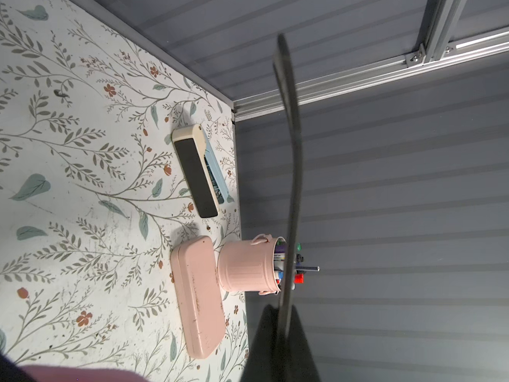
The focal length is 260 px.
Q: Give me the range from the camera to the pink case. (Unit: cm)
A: 38.7 cm
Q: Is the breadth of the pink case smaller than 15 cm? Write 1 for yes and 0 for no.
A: 1
